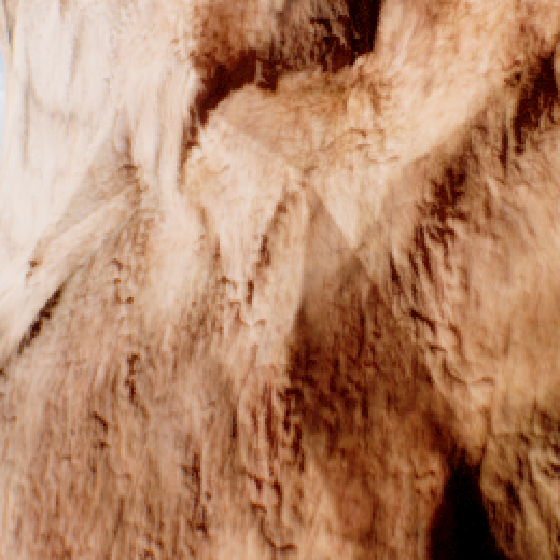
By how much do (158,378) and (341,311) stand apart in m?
1.14

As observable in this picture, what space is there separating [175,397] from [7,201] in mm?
5085

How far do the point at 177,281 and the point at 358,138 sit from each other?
1.35m

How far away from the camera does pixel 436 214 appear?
7.97 feet

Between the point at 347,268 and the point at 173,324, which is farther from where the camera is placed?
the point at 173,324

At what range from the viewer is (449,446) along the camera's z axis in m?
2.61

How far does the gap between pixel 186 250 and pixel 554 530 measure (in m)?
2.21

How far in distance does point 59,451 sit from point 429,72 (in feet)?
9.16

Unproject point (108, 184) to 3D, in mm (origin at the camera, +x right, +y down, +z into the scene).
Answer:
(-1145, -688, 4912)

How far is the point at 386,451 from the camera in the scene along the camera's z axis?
2.71 m

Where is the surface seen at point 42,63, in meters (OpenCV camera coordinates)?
(-2.17, -2.02, 6.48)

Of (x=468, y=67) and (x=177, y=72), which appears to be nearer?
(x=468, y=67)

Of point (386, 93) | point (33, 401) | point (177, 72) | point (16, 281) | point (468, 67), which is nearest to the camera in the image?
point (468, 67)

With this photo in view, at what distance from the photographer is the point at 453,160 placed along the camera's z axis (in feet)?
7.52

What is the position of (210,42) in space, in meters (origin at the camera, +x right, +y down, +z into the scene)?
(-0.39, -1.33, 3.76)

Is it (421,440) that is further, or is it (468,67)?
(421,440)

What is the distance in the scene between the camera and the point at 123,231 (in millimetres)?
4445

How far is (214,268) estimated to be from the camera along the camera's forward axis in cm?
354

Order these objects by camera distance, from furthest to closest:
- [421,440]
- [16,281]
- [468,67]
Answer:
1. [16,281]
2. [421,440]
3. [468,67]

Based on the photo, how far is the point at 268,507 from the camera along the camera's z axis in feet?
9.79

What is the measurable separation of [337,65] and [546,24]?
1314 mm

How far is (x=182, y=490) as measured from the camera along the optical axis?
338cm

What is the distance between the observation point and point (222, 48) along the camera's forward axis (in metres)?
3.71
